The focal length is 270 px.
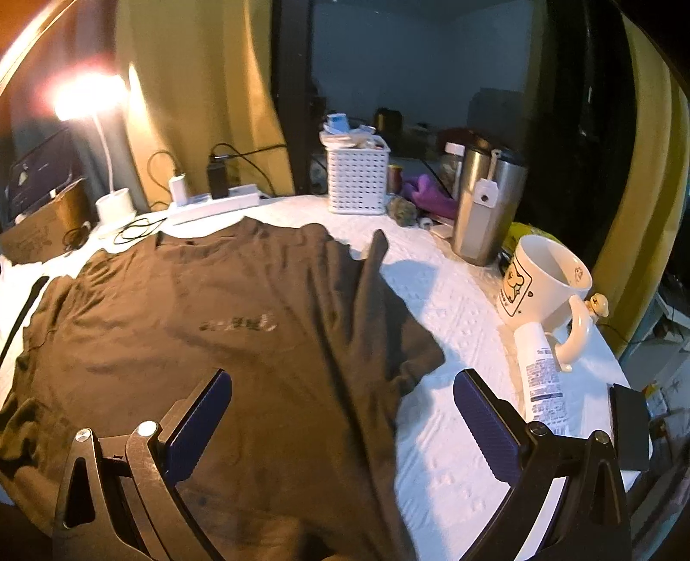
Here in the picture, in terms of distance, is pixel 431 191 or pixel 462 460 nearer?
pixel 462 460

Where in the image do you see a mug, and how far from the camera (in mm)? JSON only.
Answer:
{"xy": [544, 281], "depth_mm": 192}

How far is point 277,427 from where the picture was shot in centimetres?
17.1

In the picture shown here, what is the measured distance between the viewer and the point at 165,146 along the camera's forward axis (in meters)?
0.36

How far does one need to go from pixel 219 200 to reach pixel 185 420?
0.47m

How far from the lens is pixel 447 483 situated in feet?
0.46

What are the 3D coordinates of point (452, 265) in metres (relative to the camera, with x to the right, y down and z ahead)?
(0.143, -0.040, 0.326)

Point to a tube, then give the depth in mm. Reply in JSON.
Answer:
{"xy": [541, 376], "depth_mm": 170}

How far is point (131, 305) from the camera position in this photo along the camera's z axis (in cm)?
25.7

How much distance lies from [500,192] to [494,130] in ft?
1.27

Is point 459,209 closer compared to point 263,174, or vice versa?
point 459,209

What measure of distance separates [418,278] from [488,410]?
9.55 inches

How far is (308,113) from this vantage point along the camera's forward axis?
0.42 metres

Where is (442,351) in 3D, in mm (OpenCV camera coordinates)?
(84, 47, 211)

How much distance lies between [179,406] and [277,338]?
154 mm

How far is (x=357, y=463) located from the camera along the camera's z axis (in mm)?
148

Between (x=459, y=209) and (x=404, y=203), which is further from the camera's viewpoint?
(x=404, y=203)

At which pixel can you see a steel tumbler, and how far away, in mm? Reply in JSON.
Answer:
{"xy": [487, 207], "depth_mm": 258}

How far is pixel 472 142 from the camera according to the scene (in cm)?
24.9

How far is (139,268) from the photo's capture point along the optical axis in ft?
1.02

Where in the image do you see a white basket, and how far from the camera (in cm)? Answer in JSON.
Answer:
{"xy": [358, 177], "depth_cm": 39.2}
